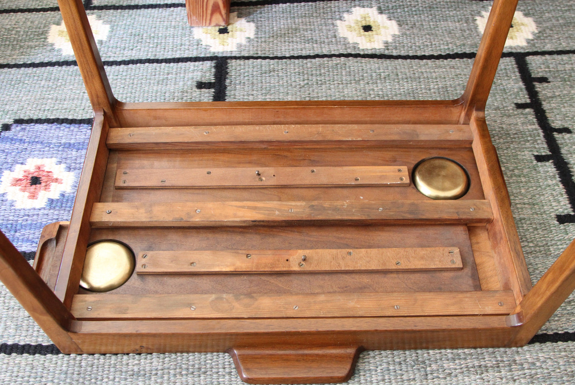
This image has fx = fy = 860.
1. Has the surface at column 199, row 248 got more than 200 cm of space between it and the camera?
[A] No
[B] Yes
A
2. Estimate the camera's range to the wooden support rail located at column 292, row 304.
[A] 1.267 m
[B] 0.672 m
A
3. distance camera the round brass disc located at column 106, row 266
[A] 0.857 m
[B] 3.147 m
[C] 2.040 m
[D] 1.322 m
D
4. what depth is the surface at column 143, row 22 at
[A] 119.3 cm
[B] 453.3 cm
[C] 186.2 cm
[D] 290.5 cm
C
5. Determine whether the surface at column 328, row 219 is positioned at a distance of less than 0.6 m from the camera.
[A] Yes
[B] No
B
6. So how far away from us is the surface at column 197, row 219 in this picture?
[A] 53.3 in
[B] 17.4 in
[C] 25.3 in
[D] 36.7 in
A
